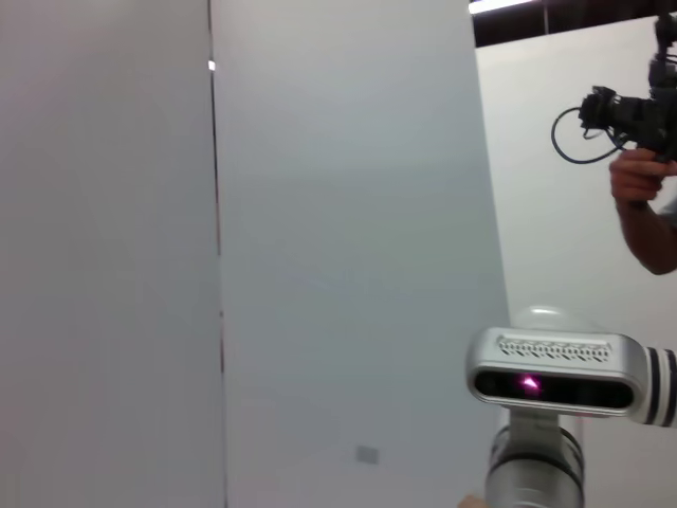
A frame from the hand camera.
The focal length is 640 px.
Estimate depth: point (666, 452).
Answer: 212.1 cm.
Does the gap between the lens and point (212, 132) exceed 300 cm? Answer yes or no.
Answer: No.
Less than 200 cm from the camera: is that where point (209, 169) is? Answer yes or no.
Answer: Yes.
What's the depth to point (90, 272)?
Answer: 70.1 cm.
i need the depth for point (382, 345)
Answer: 91.0 cm.
